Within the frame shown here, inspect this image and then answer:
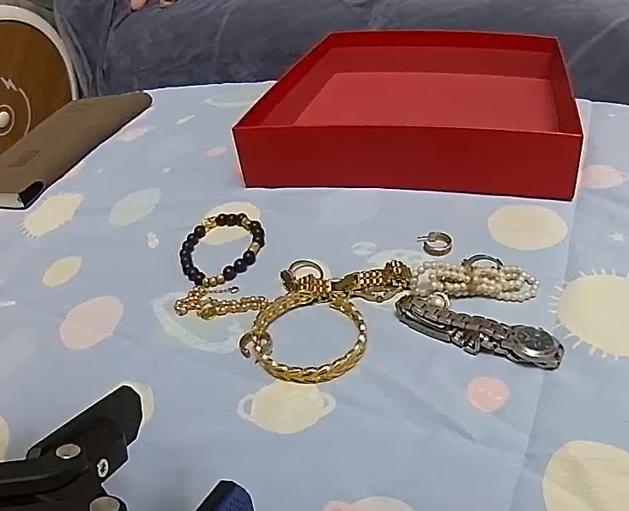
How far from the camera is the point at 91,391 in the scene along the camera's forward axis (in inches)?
10.69

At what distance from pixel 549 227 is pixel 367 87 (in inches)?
10.98

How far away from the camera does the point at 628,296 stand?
0.822 ft

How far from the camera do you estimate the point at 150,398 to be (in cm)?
25.9

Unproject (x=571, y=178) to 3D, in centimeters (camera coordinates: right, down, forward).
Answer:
(16.4, -5.4, 31.3)

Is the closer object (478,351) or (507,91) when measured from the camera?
(478,351)

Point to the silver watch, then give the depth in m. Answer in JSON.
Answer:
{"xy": [482, 333], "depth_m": 0.244}

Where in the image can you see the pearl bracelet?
[476,282]

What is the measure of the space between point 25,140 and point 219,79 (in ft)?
1.861

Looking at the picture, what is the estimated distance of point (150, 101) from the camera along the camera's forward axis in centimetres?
60.2

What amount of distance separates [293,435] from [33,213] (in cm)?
37.0

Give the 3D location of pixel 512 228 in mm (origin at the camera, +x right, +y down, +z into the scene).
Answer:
(121, -18, 311)

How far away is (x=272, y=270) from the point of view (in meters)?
0.320

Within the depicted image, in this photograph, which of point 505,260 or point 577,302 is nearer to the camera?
point 577,302

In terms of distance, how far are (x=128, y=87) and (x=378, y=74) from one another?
0.852 m

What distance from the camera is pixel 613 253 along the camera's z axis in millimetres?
278

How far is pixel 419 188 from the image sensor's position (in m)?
0.356

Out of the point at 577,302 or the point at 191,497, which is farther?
the point at 577,302

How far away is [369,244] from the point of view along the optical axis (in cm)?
32.1
